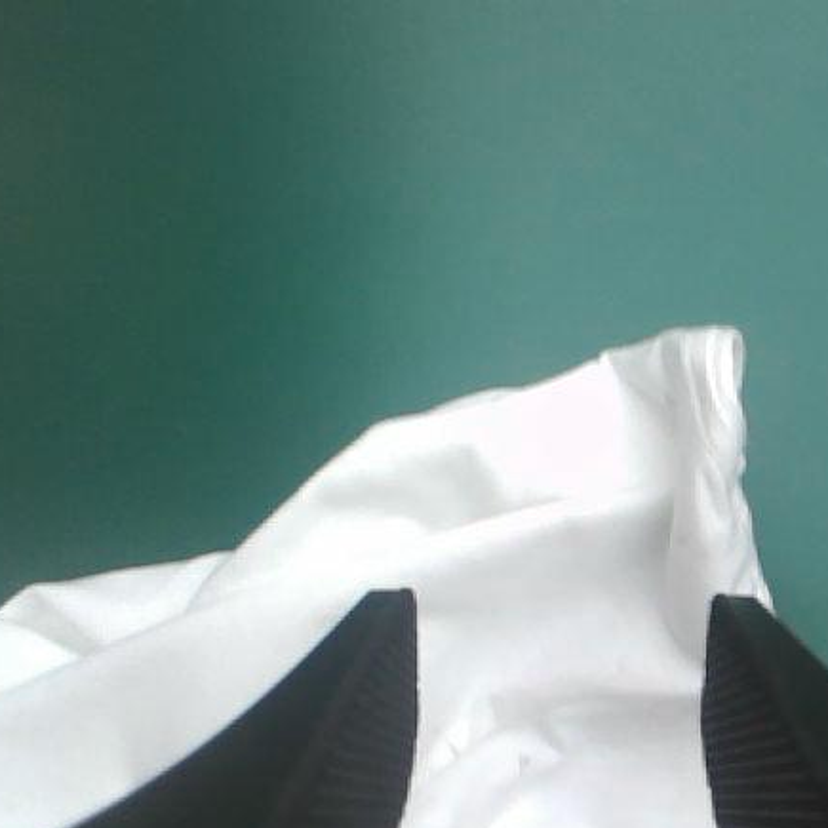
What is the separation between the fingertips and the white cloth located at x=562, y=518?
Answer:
0.114 meters
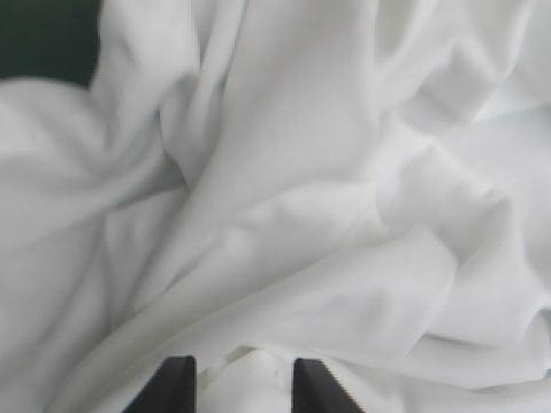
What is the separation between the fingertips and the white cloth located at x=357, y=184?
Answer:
0.074 meters
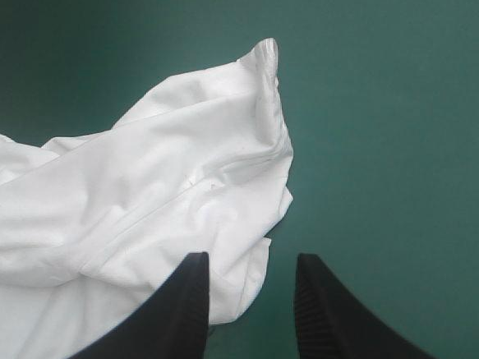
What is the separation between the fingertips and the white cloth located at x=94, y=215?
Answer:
0.258 meters
